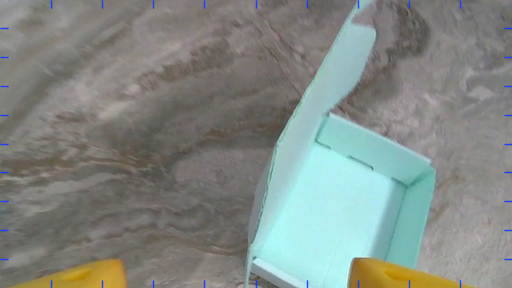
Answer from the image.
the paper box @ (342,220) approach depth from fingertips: 18.7cm
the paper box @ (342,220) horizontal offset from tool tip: 9.7cm to the right
